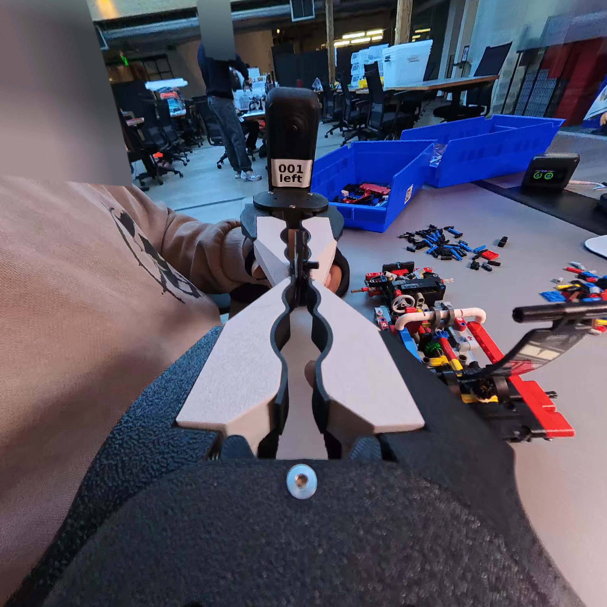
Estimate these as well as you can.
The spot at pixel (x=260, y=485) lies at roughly 49 mm from the camera.
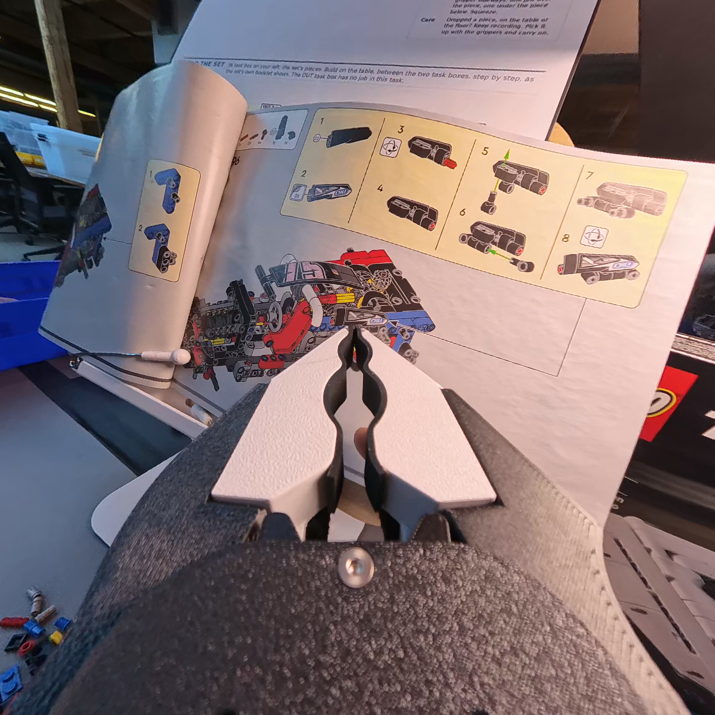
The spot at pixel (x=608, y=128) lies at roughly 3624 mm from the camera.
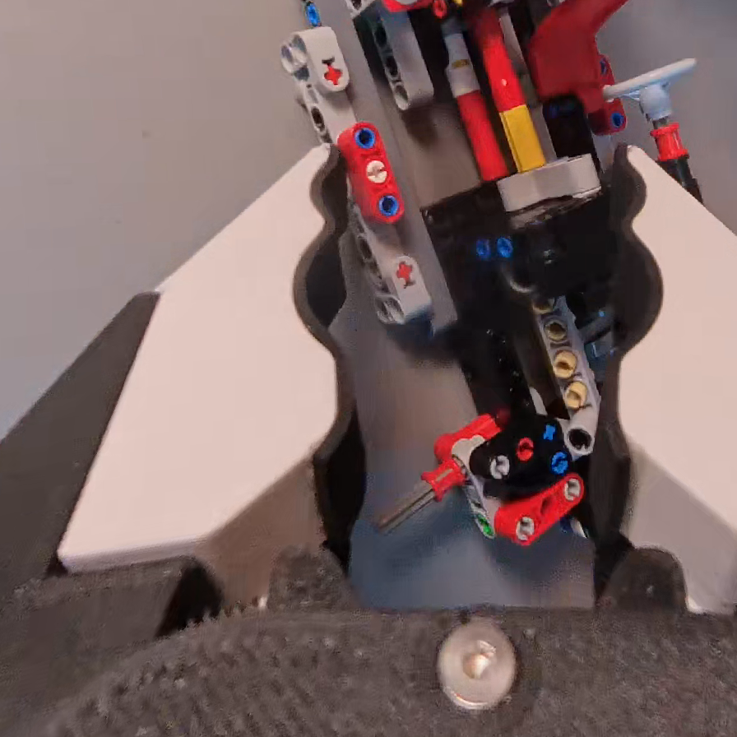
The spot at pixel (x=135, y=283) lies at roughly 148 mm from the camera.
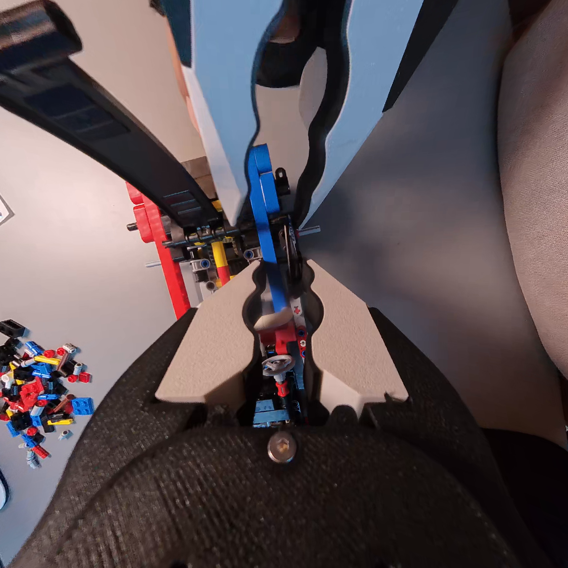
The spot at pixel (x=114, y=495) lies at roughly 43 mm from the camera.
